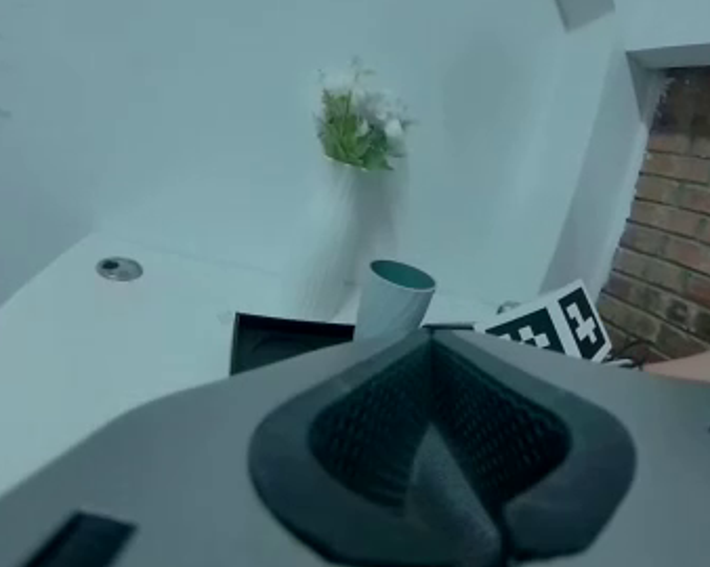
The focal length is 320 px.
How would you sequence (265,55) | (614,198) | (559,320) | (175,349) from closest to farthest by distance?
(559,320)
(175,349)
(265,55)
(614,198)

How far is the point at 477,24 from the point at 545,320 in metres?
0.58

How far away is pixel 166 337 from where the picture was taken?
0.38 meters

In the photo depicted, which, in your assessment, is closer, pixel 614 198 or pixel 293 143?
pixel 293 143

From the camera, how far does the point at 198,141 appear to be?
0.46m

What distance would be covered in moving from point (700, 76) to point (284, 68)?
0.87 meters

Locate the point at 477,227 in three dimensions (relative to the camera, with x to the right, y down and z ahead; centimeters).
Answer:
(26.1, -11.2, 64.0)

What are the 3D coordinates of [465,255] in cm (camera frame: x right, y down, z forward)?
(23.6, -5.5, 66.3)

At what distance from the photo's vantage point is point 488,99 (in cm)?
51.8

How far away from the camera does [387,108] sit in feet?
1.24

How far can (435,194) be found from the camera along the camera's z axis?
588mm

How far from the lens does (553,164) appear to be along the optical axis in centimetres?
53.9

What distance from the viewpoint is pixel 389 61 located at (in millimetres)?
452

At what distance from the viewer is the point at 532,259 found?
1.970ft

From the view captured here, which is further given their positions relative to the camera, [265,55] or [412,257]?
[412,257]

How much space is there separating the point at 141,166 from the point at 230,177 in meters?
0.14

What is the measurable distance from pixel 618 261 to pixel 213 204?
83.3cm

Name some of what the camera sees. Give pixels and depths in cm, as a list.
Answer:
- cup [393,299]: 32.2 cm
